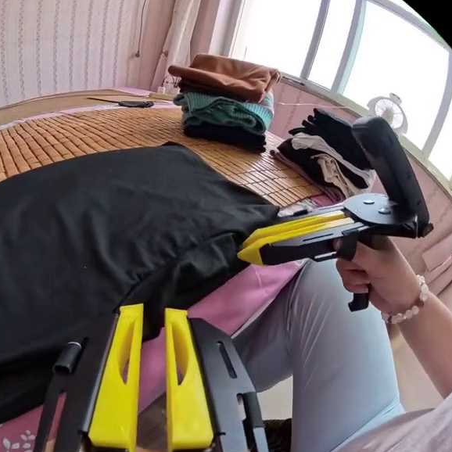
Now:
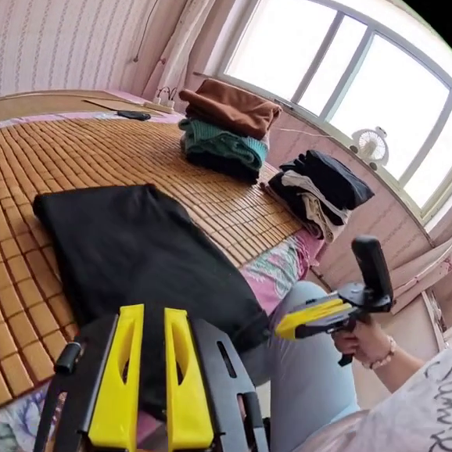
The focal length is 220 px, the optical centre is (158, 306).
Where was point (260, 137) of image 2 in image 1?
[258, 99]
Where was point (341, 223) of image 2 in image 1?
[365, 185]
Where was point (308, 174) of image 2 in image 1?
[319, 134]
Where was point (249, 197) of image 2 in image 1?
[257, 163]
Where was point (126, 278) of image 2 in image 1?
[78, 234]
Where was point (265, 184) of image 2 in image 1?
[275, 150]
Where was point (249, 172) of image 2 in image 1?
[254, 138]
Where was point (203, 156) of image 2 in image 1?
[202, 127]
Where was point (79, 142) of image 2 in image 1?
[71, 130]
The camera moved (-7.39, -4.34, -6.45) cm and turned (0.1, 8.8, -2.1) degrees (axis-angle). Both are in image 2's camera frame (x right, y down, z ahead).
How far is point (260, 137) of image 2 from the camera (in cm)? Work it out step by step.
Same point in image 1: (258, 99)
Lens distortion: too large to triangulate
Estimated depth ~ 47.7 cm
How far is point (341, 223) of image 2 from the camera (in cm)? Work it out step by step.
Same point in image 1: (365, 185)
Lens distortion: too large to triangulate
Estimated depth ~ 52.6 cm
